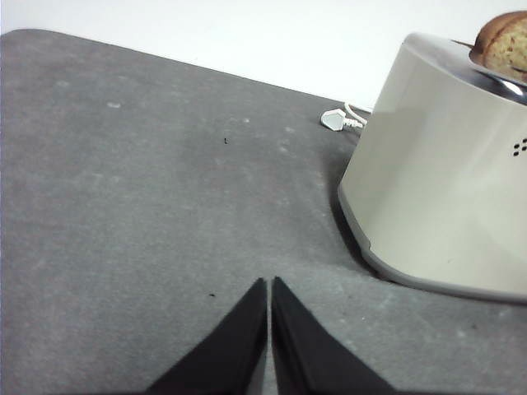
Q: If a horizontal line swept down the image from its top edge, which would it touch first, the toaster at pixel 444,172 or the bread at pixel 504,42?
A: the bread
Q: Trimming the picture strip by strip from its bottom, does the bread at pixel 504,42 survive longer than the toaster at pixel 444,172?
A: yes
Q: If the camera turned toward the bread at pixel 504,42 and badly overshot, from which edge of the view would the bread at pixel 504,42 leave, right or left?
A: left
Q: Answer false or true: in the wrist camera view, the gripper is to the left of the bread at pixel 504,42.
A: true
